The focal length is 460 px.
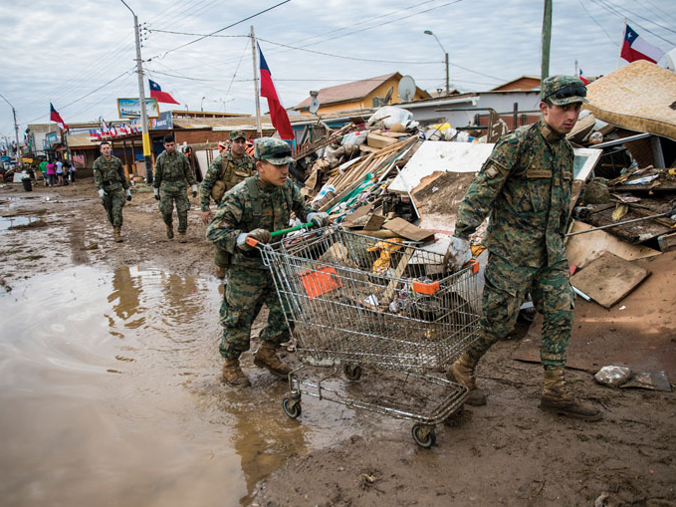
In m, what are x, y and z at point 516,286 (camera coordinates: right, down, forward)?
(1.15, 0.21, 2.95)

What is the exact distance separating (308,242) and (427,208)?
2794mm

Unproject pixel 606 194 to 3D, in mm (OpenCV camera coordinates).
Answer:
(3180, -695, 5380)

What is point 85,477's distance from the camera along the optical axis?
2822 mm

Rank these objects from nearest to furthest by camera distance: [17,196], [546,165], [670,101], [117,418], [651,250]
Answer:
1. [546,165]
2. [117,418]
3. [651,250]
4. [670,101]
5. [17,196]

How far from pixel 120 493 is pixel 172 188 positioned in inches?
278

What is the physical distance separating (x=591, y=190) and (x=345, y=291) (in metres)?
3.90

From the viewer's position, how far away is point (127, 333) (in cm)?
512

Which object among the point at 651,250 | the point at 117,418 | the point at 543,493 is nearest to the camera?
the point at 543,493

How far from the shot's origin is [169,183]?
8919mm

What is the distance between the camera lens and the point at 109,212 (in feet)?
33.6

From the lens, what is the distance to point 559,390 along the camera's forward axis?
9.91 ft

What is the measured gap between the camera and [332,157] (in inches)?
411

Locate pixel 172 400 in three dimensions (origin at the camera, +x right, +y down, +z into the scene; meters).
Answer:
(-1.32, 1.18, 3.70)

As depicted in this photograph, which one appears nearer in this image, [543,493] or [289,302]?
[543,493]

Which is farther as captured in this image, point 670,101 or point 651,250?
point 670,101

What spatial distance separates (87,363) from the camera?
14.4 feet

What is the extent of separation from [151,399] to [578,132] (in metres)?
6.71

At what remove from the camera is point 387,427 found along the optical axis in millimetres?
3154

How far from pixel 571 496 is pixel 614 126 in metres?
5.95

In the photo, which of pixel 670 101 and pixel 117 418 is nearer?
pixel 117 418

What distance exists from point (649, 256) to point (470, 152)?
2.81 metres

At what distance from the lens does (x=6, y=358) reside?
450cm
